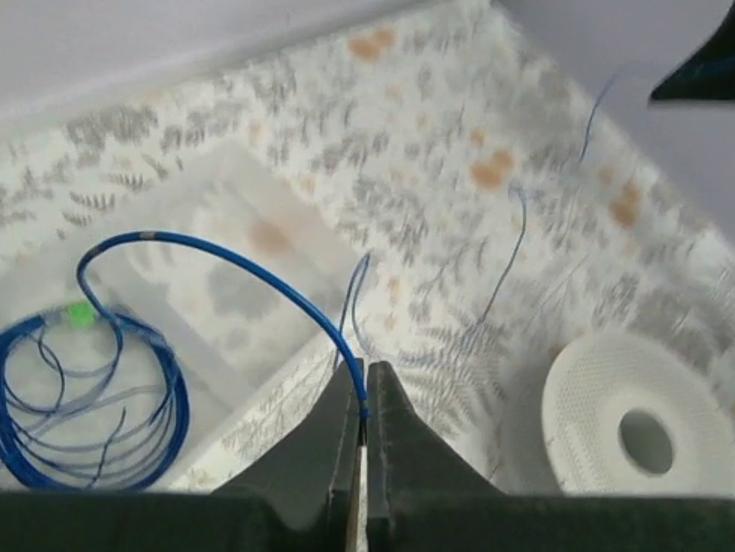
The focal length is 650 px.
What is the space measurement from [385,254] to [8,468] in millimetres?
347

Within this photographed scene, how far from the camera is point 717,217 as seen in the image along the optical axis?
825mm

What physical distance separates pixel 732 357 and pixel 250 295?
53.2 cm

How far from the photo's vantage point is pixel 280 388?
50.8 cm

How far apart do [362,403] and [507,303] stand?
535 mm

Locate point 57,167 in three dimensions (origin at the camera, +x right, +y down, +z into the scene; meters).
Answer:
(-0.256, -0.089, 0.538)

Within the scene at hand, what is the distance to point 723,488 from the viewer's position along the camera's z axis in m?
0.52

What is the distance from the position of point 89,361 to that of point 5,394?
0.185ft

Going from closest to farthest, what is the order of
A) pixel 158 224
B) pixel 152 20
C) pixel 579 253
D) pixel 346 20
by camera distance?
pixel 158 224
pixel 152 20
pixel 579 253
pixel 346 20

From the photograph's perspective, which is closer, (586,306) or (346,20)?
(586,306)

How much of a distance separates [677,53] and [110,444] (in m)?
0.79

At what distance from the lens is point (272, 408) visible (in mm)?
498

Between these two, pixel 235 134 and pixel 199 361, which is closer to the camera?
pixel 199 361

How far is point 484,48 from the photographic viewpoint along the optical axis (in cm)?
82.6

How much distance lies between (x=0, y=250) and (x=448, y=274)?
0.38 meters

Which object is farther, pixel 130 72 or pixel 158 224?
pixel 130 72

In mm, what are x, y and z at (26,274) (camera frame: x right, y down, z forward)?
(-253, -1, 480)

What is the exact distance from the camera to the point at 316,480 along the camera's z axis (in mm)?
80

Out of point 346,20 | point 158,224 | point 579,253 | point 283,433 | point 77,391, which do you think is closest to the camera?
point 77,391

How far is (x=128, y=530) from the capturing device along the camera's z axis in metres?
0.03

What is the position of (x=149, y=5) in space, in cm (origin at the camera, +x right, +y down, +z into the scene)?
(-18.8, -23.3, 56.2)

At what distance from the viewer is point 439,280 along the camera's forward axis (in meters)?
0.61

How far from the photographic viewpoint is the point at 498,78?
80.5 cm
